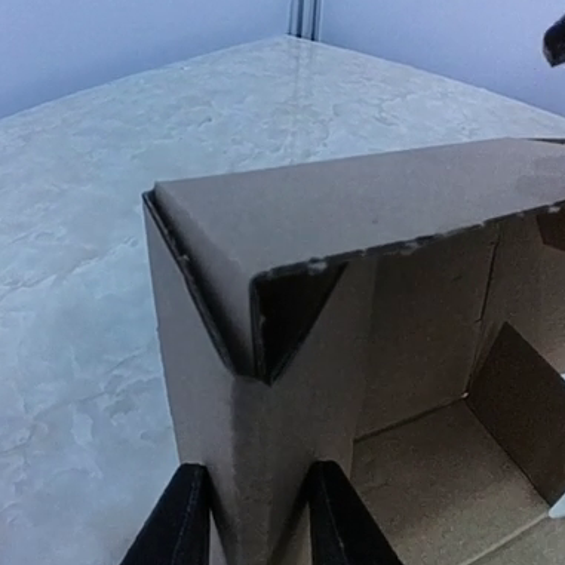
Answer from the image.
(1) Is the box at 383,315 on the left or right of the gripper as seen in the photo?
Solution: right
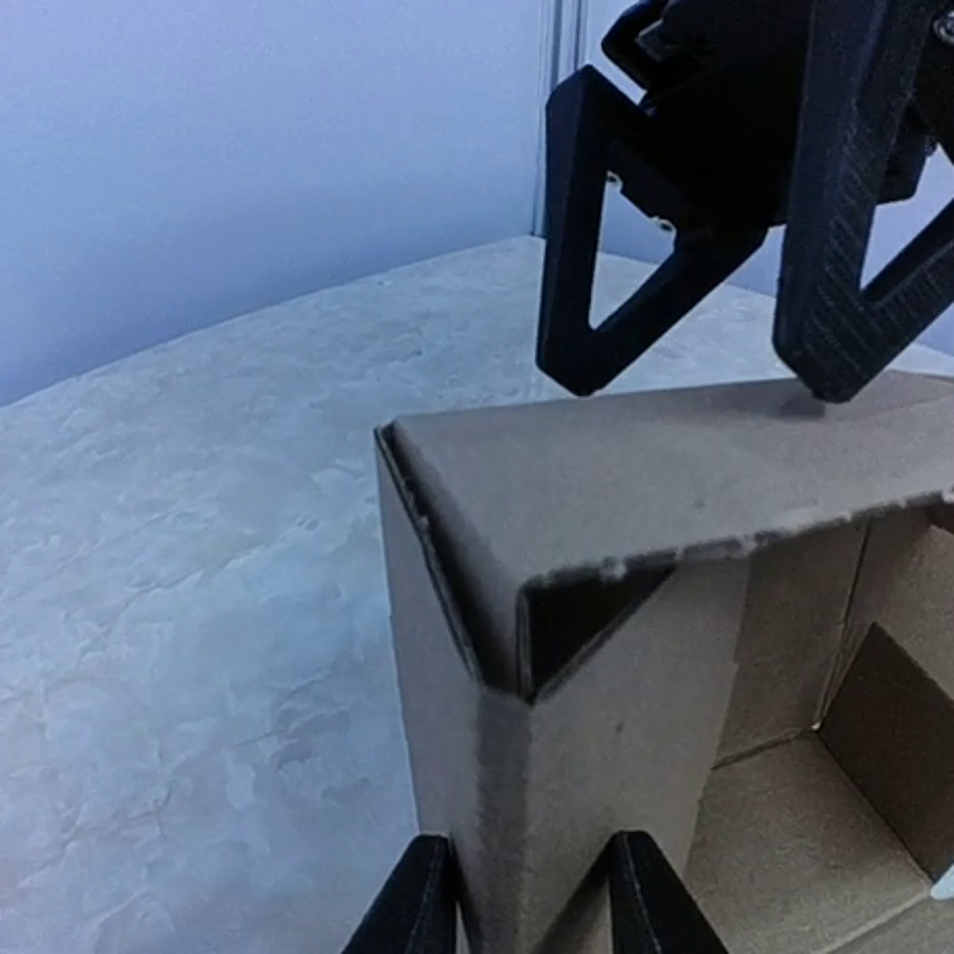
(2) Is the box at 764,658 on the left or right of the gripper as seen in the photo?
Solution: right
